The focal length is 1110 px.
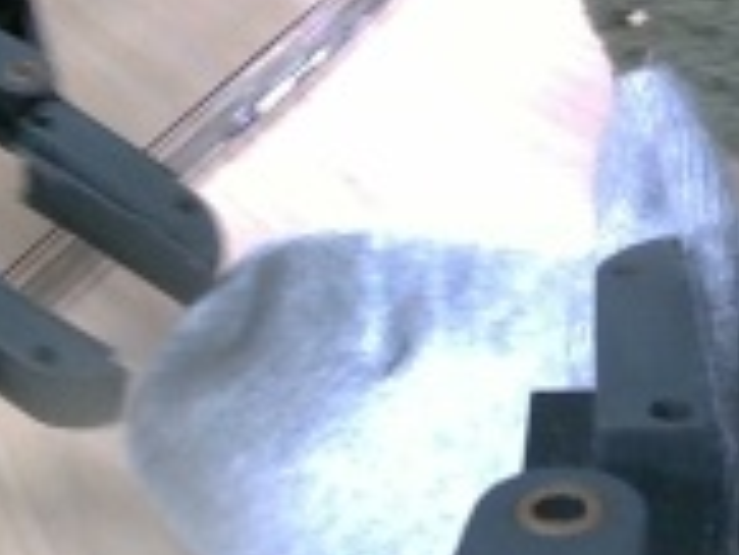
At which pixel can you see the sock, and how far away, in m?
[379, 394], 0.192 m

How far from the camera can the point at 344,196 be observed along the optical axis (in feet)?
0.825

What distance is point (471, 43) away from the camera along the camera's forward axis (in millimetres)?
263

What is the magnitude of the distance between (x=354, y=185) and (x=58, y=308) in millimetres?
75

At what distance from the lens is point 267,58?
294 millimetres

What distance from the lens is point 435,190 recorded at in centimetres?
23.8

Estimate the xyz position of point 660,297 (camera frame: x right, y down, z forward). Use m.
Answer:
(0.025, 0.002, 0.093)

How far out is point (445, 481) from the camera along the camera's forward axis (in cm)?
17.7

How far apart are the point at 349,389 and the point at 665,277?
0.102 m

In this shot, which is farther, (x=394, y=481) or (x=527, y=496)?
(x=394, y=481)

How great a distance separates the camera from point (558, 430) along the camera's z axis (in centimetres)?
8.8

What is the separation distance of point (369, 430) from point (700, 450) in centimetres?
11.8

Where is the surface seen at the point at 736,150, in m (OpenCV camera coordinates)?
(0.069, -0.024, 0.199)

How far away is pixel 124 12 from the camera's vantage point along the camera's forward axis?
1.131ft

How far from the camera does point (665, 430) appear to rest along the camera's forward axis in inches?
2.94
